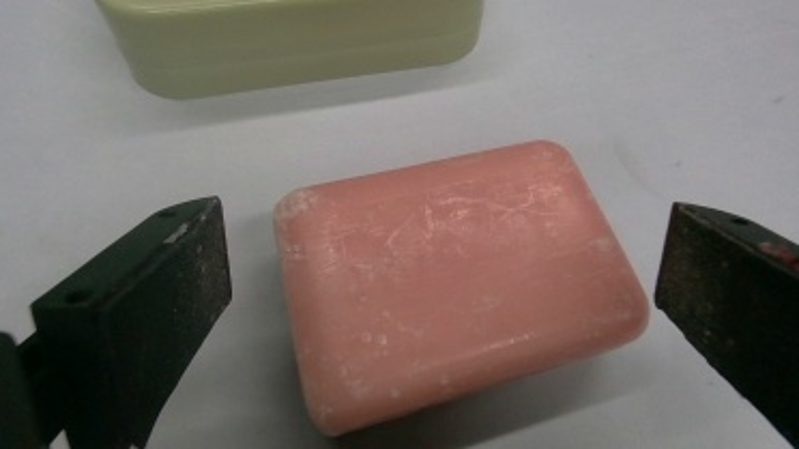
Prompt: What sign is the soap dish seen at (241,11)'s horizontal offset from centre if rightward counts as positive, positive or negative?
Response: negative

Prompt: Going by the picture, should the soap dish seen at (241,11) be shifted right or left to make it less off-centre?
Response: right

